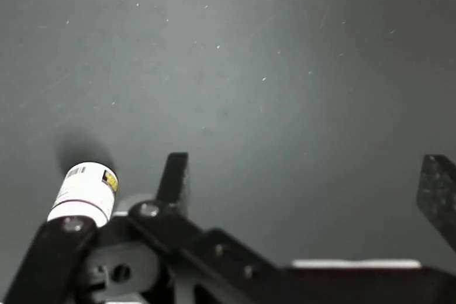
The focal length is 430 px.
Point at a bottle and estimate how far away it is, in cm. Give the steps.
Position in the image: (85, 190)
Edge pixels: (60, 189), (114, 200)
Apparent span = √((114 − 60)² + (200 − 189)²) = 55 px
Physical span ≈ 5.4 cm
Distance = focal length × physical span / apparent span = 430 × 5.4 / 55 = 42.2 cm
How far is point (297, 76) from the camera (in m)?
0.425
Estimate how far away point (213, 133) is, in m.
0.452
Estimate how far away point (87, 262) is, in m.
0.099
